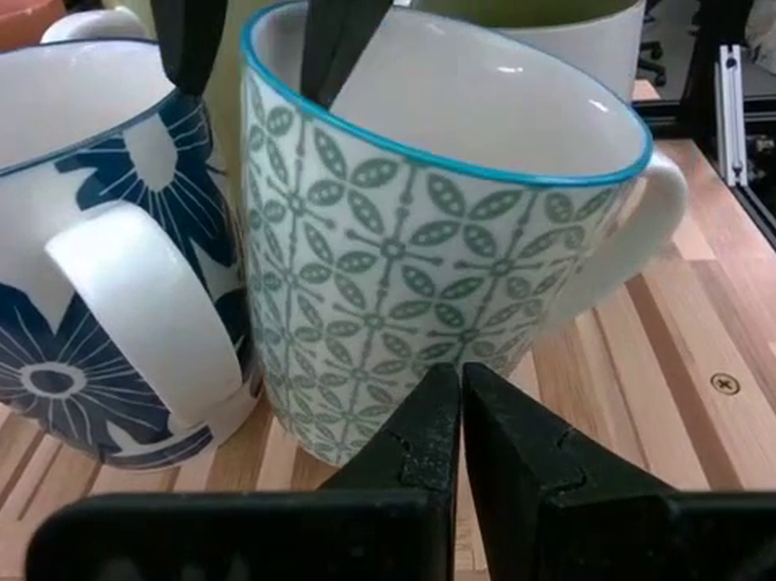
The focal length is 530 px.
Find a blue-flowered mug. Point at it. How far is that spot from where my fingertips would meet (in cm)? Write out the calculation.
Where the fingertips would meet: pixel (458, 387), depth: about 11.0 cm
Blue-flowered mug: pixel (51, 114), depth: about 14.2 cm
Ahead = object depth - fingertip depth = 14.2 - 11.0 = 3.2 cm
Right of the fingertips: about -10.8 cm
Down from the fingertips: about -6.9 cm
Distance = sqrt(ahead^2 + right^2 + down^2) = sqrt(3.2^2 + (-10.8)^2 + (-6.9)^2) = 13.2 cm
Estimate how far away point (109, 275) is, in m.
0.086
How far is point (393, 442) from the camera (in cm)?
7.1
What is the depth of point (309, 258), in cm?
10.1
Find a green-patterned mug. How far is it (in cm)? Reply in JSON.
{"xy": [435, 193], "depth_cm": 8.3}
